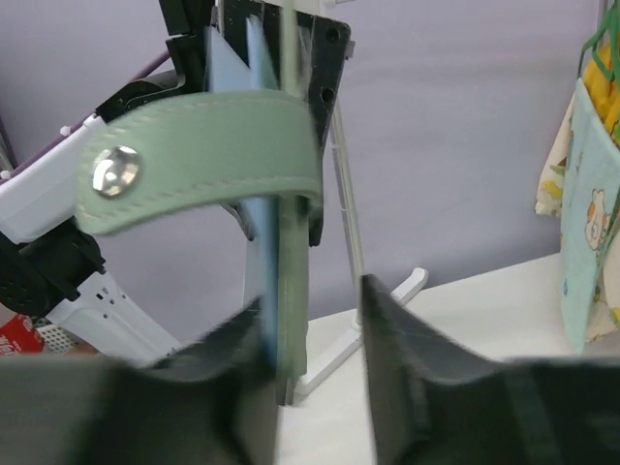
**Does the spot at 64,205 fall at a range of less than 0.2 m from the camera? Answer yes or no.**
no

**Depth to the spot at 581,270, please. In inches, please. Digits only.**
20.8

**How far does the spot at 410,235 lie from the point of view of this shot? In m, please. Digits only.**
0.826

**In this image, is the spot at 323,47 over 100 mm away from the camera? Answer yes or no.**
yes

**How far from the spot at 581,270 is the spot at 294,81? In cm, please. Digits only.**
49.9

